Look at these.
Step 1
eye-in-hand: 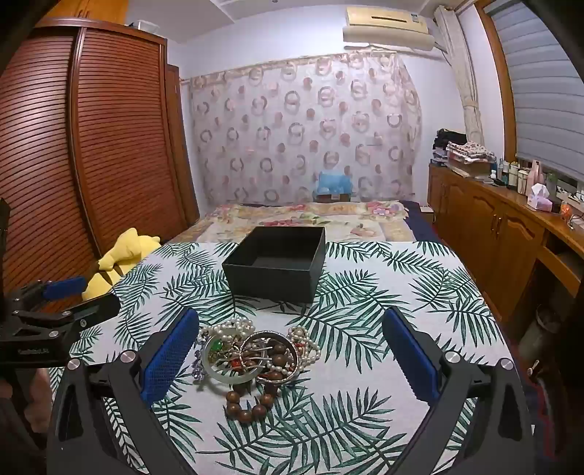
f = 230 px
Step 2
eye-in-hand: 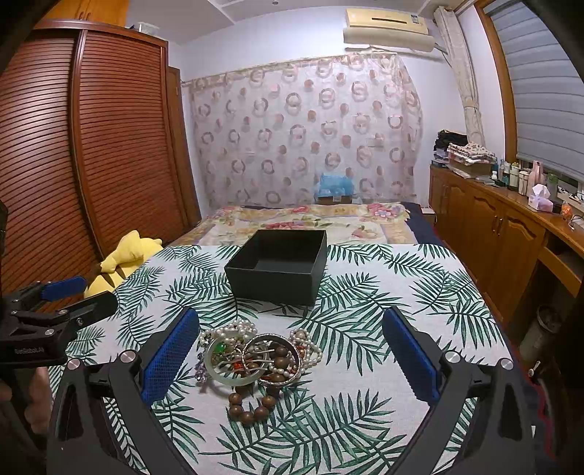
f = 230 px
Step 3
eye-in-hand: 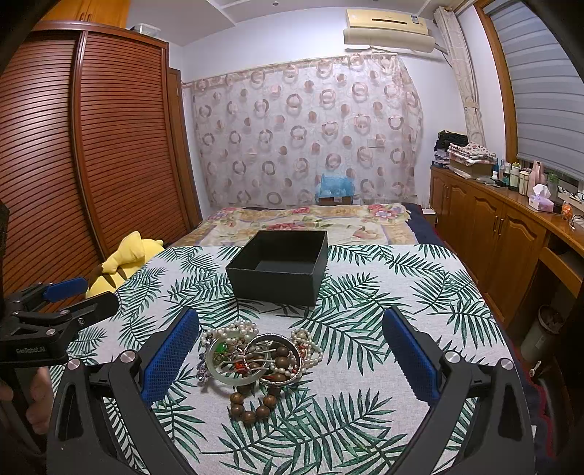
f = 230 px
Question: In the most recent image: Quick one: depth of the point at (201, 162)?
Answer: 220 cm

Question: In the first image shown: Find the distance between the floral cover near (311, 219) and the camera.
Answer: 135 cm

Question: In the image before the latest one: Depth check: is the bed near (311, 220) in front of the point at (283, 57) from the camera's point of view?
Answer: Yep

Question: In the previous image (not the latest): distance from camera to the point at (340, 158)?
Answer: 199 cm

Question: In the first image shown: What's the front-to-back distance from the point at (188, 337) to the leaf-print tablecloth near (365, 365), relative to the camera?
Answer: 11 cm

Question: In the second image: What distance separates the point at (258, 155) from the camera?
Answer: 209 cm

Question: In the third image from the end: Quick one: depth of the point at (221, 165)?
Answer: 218 cm

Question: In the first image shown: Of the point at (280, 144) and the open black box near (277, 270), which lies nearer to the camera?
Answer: The open black box near (277, 270)

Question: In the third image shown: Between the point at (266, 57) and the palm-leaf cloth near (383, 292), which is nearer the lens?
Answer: The palm-leaf cloth near (383, 292)

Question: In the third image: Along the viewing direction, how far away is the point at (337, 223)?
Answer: 129 cm

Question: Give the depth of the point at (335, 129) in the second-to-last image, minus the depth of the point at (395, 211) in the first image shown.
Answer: 56 cm

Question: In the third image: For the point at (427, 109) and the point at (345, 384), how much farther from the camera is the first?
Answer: 136 cm

